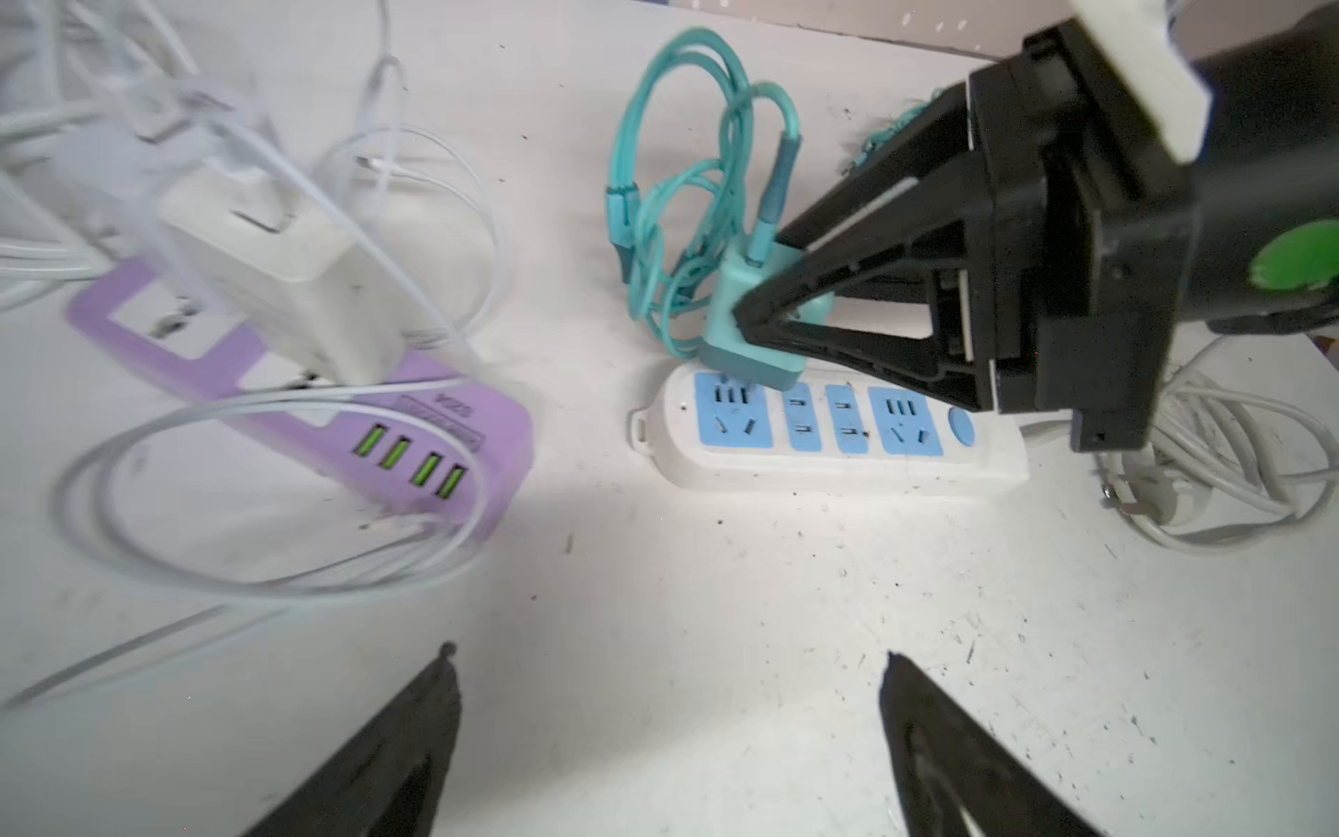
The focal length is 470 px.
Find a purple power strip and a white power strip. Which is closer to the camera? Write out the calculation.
Purple power strip: pixel (485, 420), depth ≈ 17.7 cm
White power strip: pixel (844, 434), depth ≈ 21.7 cm
Comparison: 17.7 < 21.7
Answer: purple power strip
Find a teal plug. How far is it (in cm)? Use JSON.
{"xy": [727, 353], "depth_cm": 18.0}
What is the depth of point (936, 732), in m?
0.075
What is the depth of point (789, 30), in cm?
44.8
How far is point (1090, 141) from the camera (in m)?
0.102
